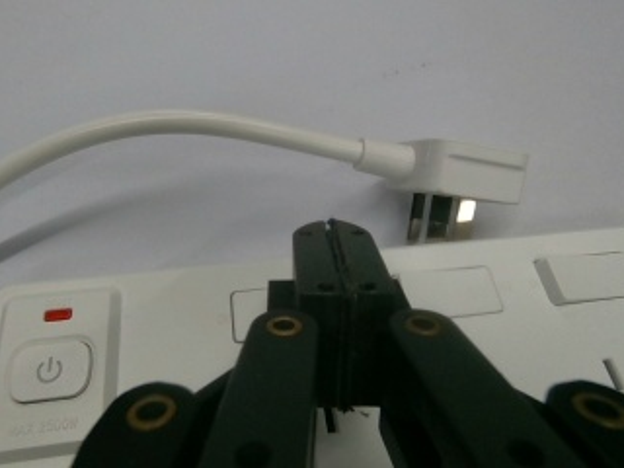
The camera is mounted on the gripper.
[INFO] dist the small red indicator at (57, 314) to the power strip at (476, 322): 10.9 cm
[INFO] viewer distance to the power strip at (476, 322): 11.6 cm
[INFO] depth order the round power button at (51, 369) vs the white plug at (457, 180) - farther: the white plug
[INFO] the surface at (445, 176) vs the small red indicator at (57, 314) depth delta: 2.6 cm
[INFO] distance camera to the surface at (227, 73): 18.4 cm
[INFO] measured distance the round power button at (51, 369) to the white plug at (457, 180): 12.0 cm
